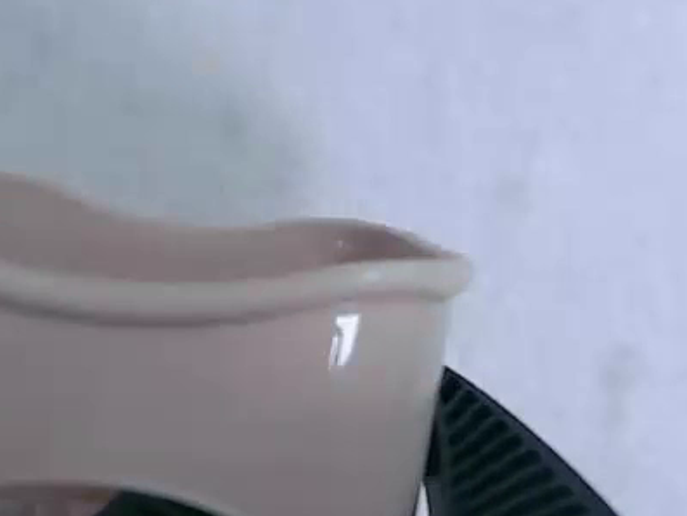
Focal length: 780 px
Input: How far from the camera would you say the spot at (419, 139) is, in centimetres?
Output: 18.2
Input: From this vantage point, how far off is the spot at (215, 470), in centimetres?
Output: 9.4
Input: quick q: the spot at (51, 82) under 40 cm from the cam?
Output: Yes.
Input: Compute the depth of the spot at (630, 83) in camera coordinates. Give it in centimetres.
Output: 17.9
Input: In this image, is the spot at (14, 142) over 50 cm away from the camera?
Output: No.
